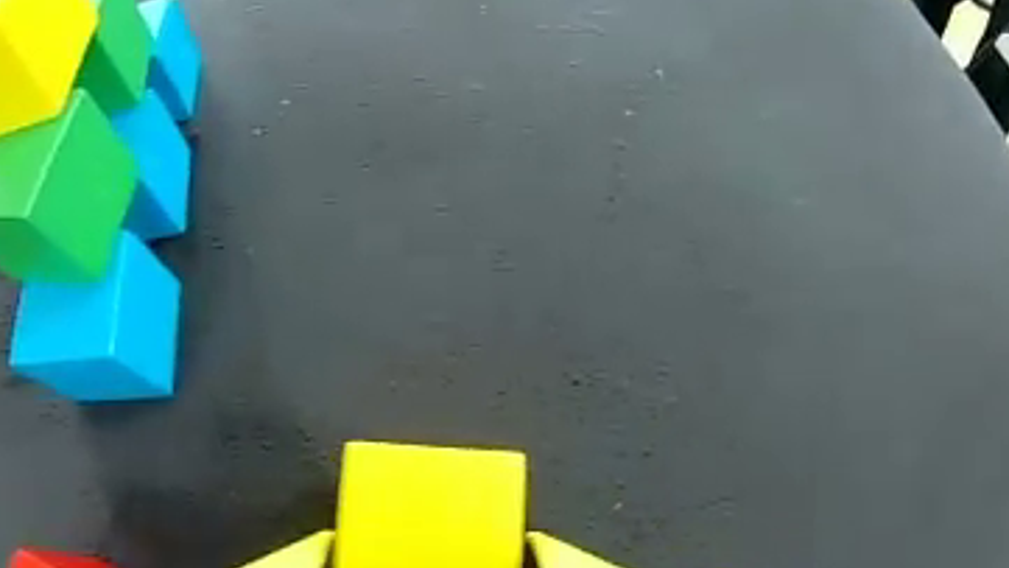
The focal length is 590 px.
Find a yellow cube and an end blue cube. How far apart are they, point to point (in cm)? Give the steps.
Yellow cube: at (431, 535), depth ≈ 9.5 cm
End blue cube: at (96, 339), depth ≈ 10.7 cm
Difference in the image plane ≈ 7.6 cm
Depth difference = 10.7 − 9.5 = 1.2 cm
Distance = √(difference in the image plane² + depth difference²) = √(7.6² + 1.2²) = 7.7 cm
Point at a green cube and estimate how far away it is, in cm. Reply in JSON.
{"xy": [40, 194], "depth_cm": 8.8}
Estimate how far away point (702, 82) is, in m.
0.17
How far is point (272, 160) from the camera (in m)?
0.16
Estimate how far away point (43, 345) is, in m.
0.11
